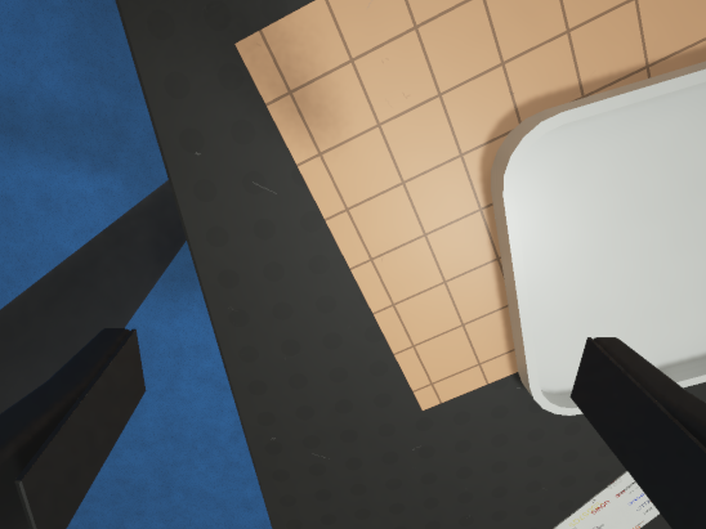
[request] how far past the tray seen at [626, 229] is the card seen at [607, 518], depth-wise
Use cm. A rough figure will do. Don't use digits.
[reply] ten centimetres
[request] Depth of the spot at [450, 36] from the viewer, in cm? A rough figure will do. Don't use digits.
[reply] eighteen centimetres
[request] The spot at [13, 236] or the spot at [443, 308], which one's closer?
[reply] the spot at [443, 308]
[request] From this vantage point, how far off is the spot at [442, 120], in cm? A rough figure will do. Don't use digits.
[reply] twenty centimetres
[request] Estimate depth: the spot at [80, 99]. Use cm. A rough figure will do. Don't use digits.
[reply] ninety-four centimetres
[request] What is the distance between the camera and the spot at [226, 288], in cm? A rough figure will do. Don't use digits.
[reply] twenty-two centimetres
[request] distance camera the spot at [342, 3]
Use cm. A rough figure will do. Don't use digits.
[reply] seventeen centimetres
